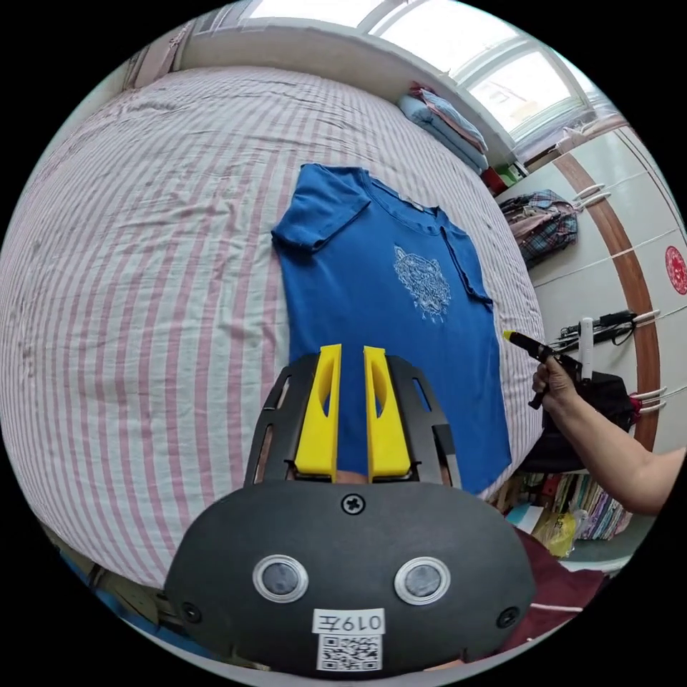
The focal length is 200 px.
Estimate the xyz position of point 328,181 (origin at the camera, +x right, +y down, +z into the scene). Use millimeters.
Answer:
(-31, -294, 283)

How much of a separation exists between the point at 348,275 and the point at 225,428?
0.24 m

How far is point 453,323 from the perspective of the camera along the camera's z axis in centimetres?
35.1

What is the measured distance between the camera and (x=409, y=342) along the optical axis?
11.55 inches

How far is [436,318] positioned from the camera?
0.33 m

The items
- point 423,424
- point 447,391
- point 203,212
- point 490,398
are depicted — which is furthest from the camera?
point 490,398

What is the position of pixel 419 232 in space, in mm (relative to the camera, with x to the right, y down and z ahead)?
(156, -242, 367)

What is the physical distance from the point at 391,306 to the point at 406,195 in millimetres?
314

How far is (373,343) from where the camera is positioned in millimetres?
265

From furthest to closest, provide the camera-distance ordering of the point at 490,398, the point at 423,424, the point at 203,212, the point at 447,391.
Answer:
1. the point at 490,398
2. the point at 447,391
3. the point at 203,212
4. the point at 423,424

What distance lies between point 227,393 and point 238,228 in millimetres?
219

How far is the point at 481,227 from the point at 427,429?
33.54 inches

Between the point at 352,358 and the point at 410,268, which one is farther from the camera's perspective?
the point at 410,268

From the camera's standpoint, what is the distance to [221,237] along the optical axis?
0.708 feet

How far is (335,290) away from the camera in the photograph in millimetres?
254

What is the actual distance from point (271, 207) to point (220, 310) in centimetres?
18.2

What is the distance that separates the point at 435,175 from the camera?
20.26 inches

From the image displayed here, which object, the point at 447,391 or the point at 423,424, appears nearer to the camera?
the point at 423,424

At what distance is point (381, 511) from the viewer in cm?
4.4

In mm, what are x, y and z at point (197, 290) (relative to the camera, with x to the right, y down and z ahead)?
(-176, -67, 194)

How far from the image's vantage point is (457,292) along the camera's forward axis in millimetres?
383

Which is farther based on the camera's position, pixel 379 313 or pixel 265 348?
pixel 379 313

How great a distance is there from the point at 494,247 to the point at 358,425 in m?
0.82
